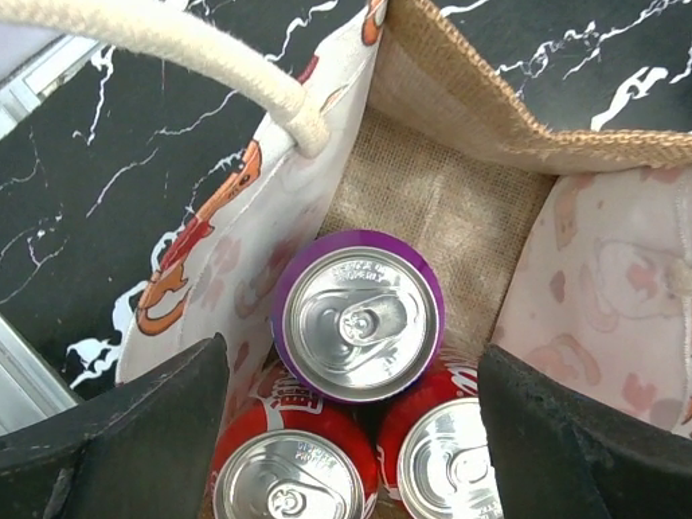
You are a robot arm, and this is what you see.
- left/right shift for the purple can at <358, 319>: right: 2 millimetres
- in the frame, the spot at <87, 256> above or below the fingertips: above
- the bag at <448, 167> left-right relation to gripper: right
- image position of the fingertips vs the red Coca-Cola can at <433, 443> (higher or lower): higher
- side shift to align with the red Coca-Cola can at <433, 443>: right: 29 millimetres
